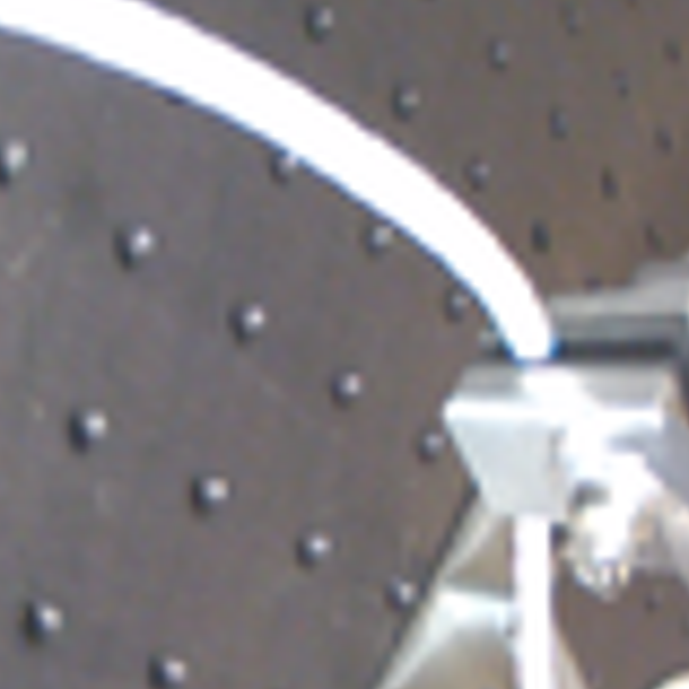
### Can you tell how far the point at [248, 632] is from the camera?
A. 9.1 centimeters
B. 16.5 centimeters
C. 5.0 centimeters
B

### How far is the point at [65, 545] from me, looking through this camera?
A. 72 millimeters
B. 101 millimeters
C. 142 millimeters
C

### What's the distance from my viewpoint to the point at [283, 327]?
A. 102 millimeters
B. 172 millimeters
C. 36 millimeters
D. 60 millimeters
B

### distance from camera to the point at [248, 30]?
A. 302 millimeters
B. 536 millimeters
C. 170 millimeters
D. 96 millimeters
C

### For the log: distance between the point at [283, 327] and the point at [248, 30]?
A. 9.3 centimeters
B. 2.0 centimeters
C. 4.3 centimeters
C

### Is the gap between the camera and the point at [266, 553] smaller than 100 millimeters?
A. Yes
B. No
B

